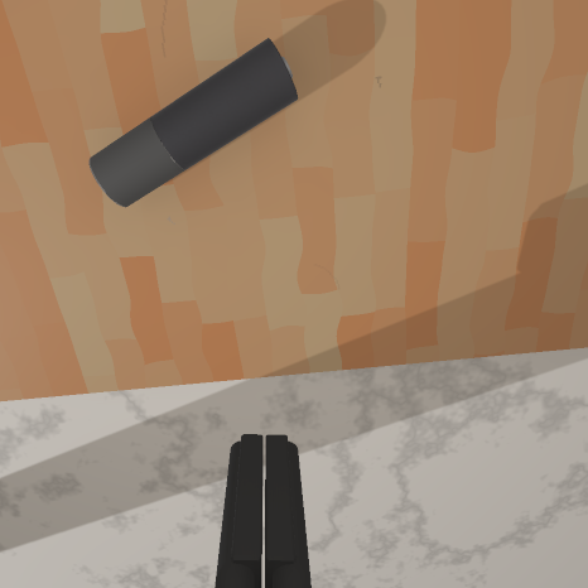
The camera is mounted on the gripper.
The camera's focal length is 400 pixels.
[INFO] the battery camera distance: 4.6 inches
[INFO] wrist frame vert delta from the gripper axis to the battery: 3.5 inches up
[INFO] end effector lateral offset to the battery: 0.8 inches to the left
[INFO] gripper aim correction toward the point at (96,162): 2.0 inches to the left, 3.1 inches up
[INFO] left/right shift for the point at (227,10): 0.4 inches to the left
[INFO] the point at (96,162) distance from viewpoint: 4.8 inches
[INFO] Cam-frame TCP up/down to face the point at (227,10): up
